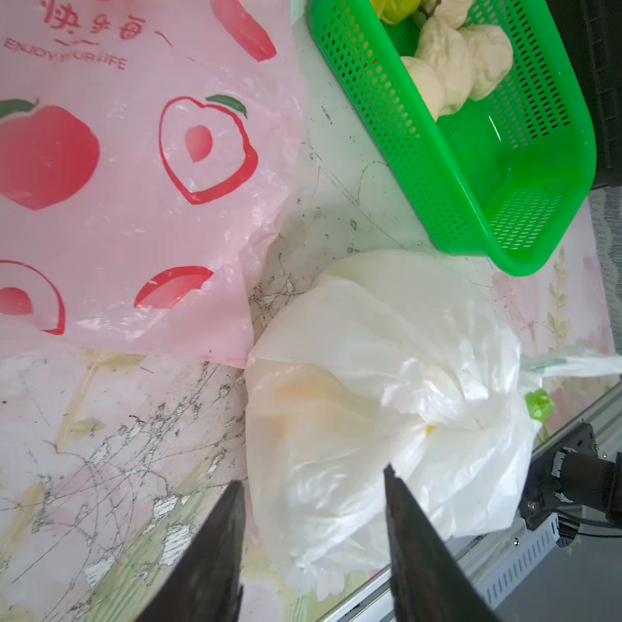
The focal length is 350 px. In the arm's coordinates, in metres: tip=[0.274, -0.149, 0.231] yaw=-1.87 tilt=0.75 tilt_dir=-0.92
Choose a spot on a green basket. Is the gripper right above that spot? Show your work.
Green basket: at (418, 161)
Going straight down, the gripper lands at: (189, 399)
Offset right in the image ~ 0.199 m
Offset up in the image ~ 0.210 m
Image right, in the arm's axes = (cos(yaw), sin(yaw)) = (cos(-1.87), sin(-1.87)) = (-0.295, -0.956)
Image up, in the arm's axes = (-sin(yaw), cos(yaw)) = (0.956, -0.295)
Move = offset right * image right + offset up * image up = 0.199 * (-0.295, -0.956) + 0.210 * (0.956, -0.295) = (0.142, -0.252) m
Goal = tip + move = (0.274, -0.149) + (0.142, -0.252) = (0.416, -0.401) m
Distance to move = sqrt(0.142**2 + (-0.252)**2) = 0.289 m
Lined up (within 0.02 m)? 0.289 >= 0.02, so no
